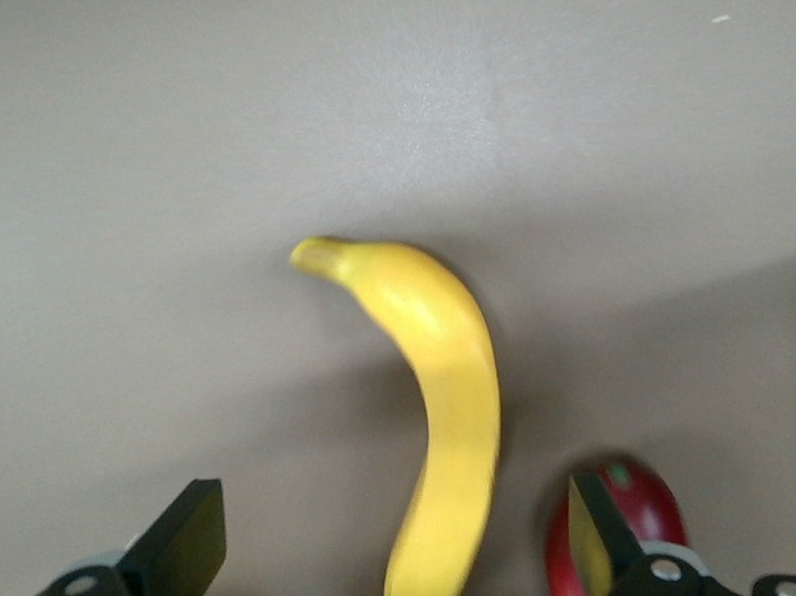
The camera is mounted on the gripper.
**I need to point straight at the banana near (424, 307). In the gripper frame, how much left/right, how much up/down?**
0.2 in to the right and 1.6 in up.

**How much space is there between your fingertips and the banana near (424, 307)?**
3.4 in.

